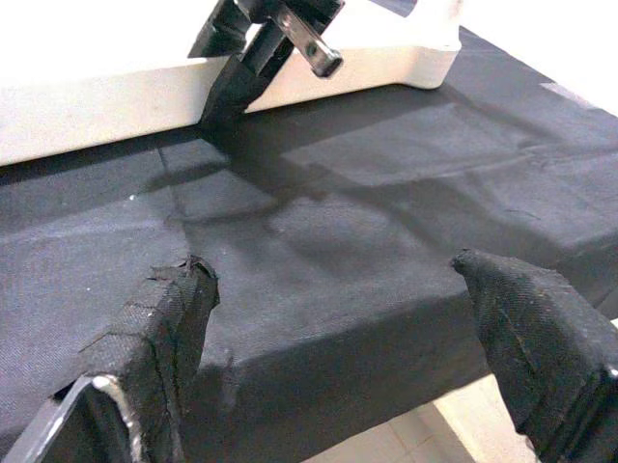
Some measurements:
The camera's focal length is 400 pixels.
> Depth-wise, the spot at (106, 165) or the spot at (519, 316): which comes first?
the spot at (519, 316)
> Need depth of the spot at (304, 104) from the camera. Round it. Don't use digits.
thirty-three centimetres
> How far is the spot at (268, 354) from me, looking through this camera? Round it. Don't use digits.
eighteen centimetres
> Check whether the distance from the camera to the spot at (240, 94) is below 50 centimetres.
yes
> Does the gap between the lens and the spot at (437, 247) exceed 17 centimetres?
yes
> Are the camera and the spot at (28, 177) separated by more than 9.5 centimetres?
yes
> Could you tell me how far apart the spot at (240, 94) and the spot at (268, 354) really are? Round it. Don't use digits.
sixteen centimetres
